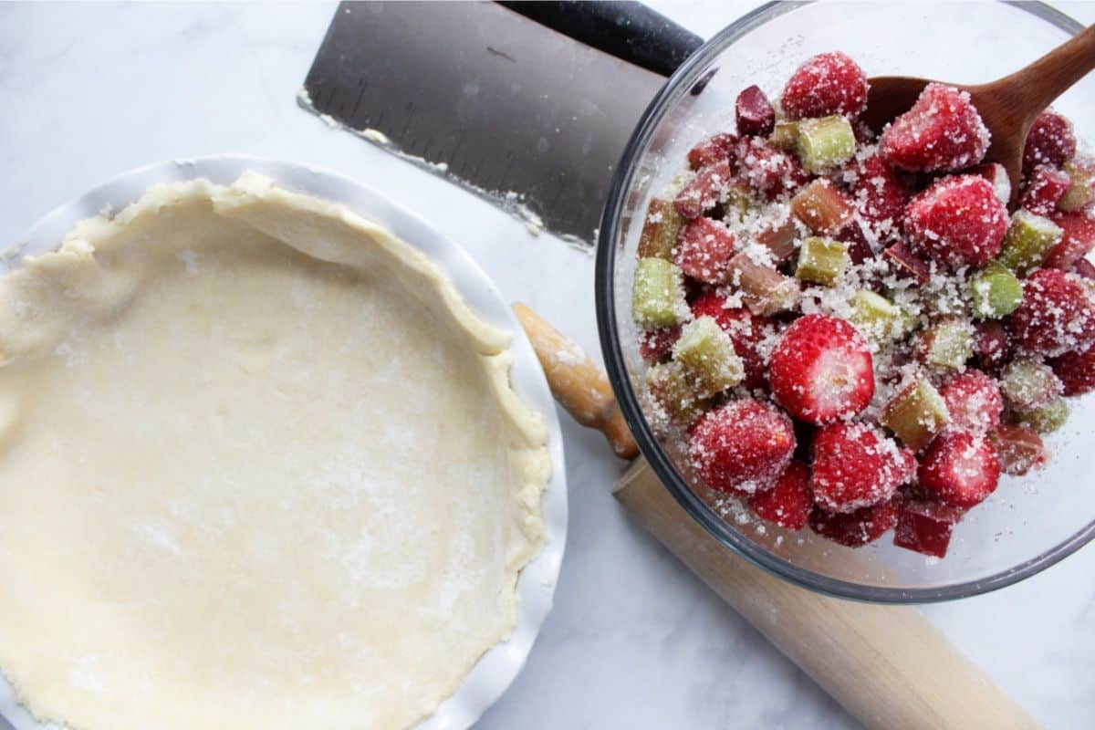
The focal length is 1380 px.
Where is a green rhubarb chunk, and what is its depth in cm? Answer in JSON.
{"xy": [707, 357], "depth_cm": 45.2}
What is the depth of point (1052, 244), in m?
0.460
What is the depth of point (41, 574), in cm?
52.9
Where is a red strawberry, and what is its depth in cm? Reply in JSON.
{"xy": [821, 370], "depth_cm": 44.0}
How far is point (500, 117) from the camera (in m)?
0.574
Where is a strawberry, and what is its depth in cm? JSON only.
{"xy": [936, 132], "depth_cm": 45.1}
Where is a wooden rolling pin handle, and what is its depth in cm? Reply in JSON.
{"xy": [577, 382], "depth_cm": 54.0}
